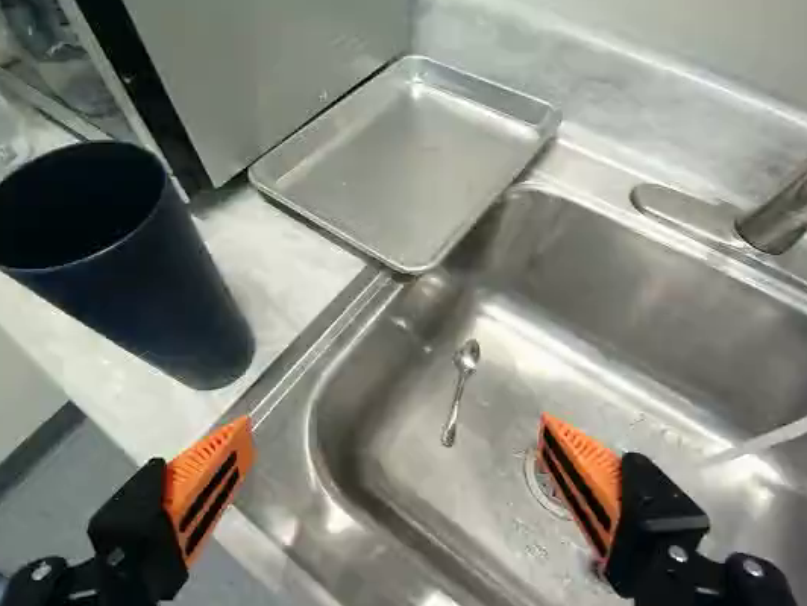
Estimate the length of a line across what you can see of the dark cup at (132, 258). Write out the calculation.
Actual size ≈ 8.4 cm
Endpoints: (88, 326), (177, 191)
Size in pixels = sqrt((177 - 88)^2 + (326 - 191)^2) = 162 px
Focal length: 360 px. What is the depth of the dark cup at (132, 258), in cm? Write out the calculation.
Depth = focal length * actual size / size in pixels = 360 * 8.4 / 162 = 18.7 cm
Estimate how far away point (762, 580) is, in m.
0.093
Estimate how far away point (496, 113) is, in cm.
46.6
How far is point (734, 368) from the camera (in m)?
0.422
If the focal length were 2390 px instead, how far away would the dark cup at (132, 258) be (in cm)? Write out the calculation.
Depth = focal length * actual size / size in pixels = 2390 * 8.4 / 162 = 123.9 cm
